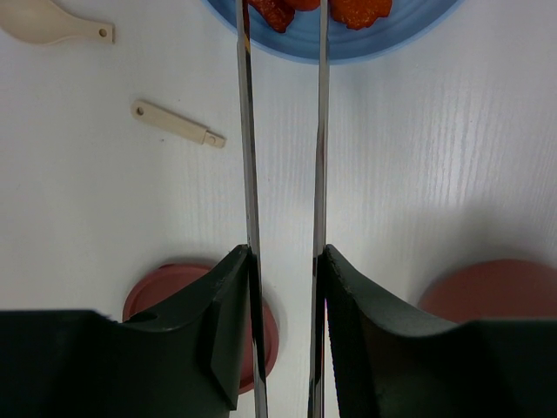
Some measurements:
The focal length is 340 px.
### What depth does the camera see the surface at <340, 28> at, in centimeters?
Approximately 21.5 centimeters

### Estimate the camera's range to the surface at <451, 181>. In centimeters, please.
Approximately 25.2 centimeters

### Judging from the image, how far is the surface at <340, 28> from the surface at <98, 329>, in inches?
Approximately 8.9 inches

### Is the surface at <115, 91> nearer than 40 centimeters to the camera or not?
Yes

